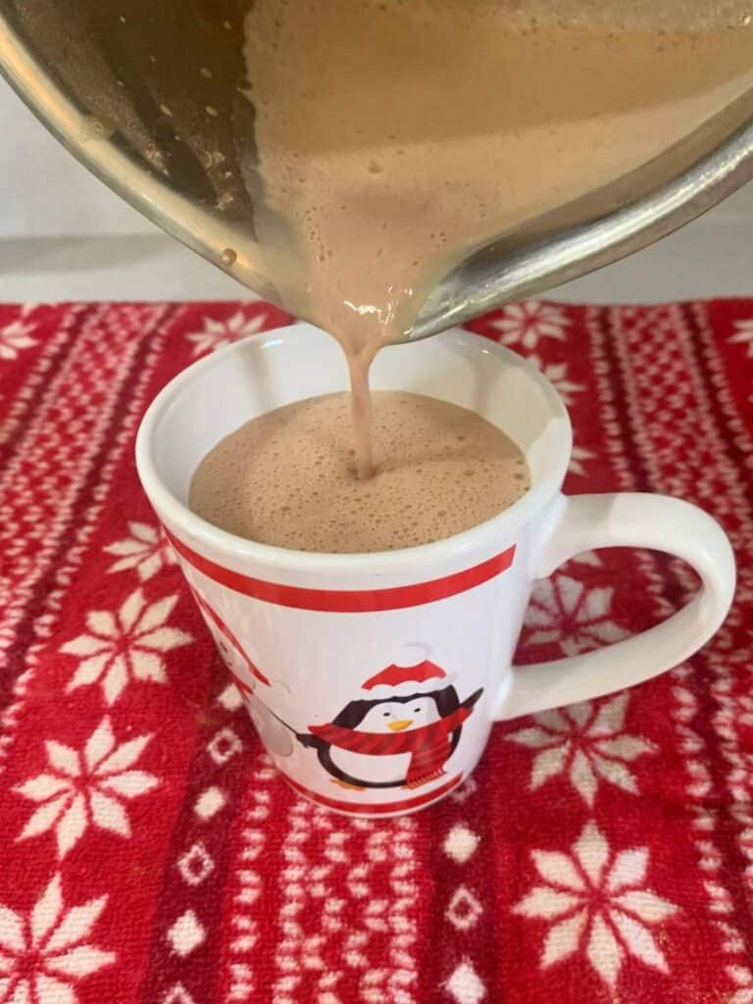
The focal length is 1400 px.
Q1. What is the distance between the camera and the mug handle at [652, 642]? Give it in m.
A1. ~0.32 metres

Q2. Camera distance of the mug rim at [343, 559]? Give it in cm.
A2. ~27 centimetres

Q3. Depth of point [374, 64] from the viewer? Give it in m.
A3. ~0.28 metres

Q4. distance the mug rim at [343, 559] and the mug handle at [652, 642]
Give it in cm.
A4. ~9 centimetres

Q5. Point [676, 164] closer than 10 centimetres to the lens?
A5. no

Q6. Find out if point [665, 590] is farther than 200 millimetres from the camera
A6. yes

